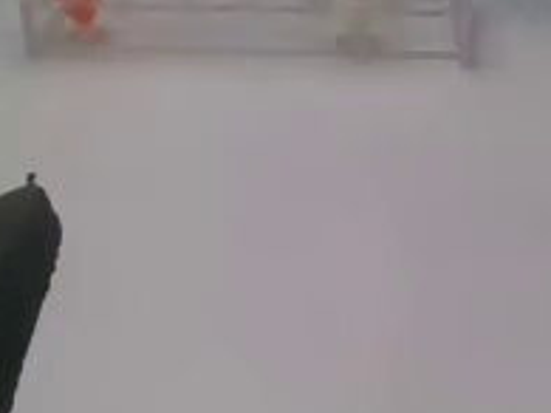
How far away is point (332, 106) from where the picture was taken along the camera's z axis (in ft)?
1.501

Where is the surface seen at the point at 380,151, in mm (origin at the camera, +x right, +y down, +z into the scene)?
(49, -25, 426)

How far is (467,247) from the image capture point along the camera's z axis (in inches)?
14.67

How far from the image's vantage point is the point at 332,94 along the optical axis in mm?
465

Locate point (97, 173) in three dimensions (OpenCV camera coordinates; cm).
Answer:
(-7.9, -1.4, 41.8)

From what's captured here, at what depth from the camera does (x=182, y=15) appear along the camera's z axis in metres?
0.506

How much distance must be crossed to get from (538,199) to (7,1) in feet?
1.099

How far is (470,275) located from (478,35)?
0.197m

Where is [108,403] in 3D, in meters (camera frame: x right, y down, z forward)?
(-0.057, 0.068, 0.315)

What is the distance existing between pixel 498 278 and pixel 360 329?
62 millimetres

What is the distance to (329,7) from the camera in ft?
1.632

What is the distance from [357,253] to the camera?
37.1 cm

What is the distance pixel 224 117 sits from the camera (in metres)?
0.451

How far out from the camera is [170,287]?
36.0 centimetres

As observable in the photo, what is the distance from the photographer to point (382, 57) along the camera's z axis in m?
0.491

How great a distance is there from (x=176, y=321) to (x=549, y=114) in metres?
0.218
